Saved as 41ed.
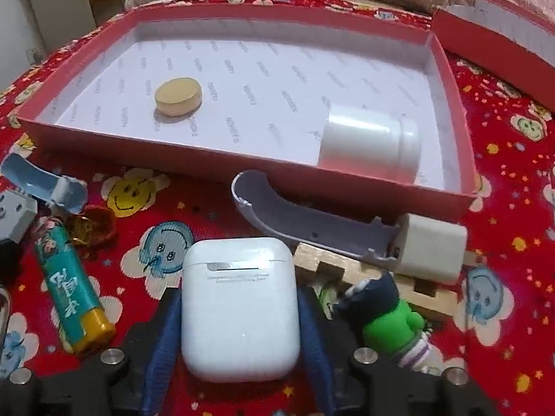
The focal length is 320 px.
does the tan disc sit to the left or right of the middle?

left

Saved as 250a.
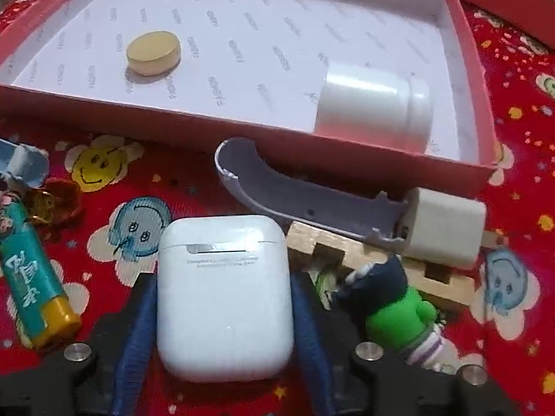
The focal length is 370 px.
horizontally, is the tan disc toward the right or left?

left

